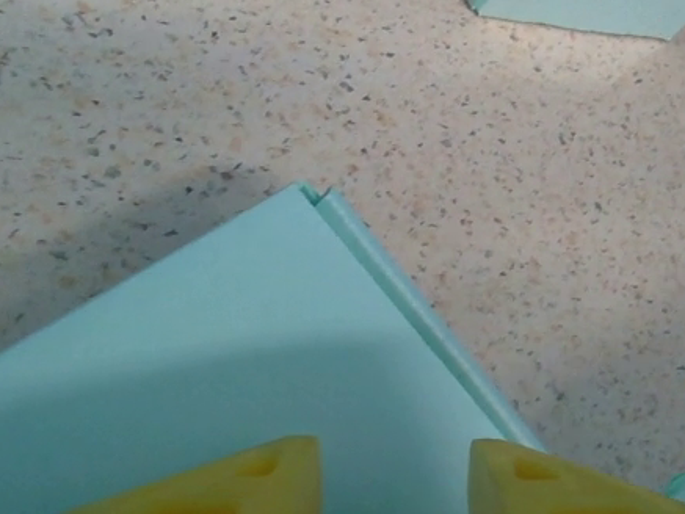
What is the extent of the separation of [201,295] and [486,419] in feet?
0.20

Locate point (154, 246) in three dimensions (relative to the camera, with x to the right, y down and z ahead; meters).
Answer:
(-0.046, -0.003, 0.153)

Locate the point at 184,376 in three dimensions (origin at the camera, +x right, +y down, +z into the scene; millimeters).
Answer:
(-26, 19, 101)

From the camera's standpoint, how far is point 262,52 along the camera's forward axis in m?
0.19

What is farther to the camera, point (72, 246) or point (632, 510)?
point (72, 246)

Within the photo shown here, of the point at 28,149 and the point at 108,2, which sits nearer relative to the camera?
the point at 28,149

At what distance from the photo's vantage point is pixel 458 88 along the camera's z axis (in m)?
0.23

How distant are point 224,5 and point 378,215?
8.4 cm

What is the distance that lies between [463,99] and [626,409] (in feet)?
0.41

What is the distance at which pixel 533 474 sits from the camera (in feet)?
0.26

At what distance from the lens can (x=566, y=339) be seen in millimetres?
199

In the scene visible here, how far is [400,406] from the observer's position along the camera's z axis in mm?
116

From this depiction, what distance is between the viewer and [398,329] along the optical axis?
0.12 metres

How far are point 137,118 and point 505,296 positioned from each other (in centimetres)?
12.2

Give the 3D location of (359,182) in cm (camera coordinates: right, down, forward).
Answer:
(0.5, -2.3, 18.9)

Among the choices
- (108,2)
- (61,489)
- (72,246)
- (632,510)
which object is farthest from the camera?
(108,2)

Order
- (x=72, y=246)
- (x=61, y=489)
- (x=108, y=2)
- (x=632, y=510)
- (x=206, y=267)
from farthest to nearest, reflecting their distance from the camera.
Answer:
1. (x=108, y=2)
2. (x=72, y=246)
3. (x=206, y=267)
4. (x=61, y=489)
5. (x=632, y=510)

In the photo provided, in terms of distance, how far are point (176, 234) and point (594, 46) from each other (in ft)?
0.77

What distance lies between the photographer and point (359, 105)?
203 mm

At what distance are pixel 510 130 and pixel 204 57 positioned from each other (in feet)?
0.39

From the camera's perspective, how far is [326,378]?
0.11m

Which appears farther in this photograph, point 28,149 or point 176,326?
point 28,149

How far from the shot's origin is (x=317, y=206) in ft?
0.42
